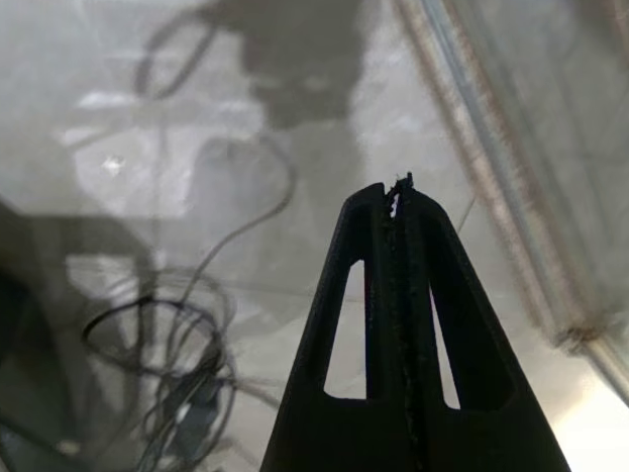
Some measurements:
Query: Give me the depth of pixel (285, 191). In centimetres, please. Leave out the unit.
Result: 63
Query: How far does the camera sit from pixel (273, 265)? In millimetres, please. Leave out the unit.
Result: 677
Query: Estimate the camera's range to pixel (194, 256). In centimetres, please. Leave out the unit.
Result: 65
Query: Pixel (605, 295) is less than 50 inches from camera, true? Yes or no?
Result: yes
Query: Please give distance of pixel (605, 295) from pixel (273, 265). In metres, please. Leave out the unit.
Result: 0.41
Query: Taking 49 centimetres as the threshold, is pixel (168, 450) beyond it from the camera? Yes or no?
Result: yes
